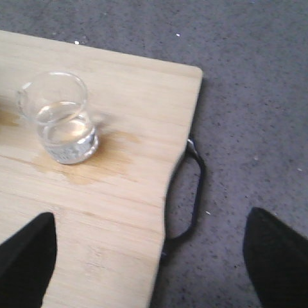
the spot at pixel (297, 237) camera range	4 in.
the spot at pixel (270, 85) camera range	13 in.
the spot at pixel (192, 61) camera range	14 in.
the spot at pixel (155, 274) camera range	8 in.
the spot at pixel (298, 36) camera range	15 in.
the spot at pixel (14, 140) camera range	11 in.
